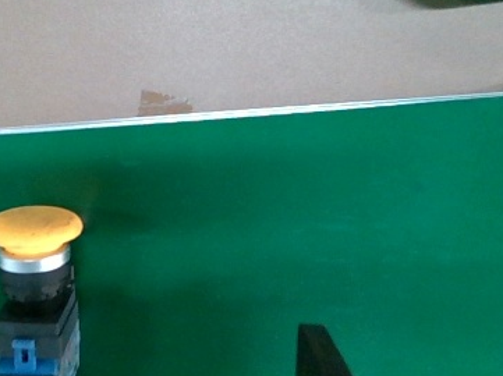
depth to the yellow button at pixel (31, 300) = 204 mm.
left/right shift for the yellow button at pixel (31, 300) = 45 mm left.
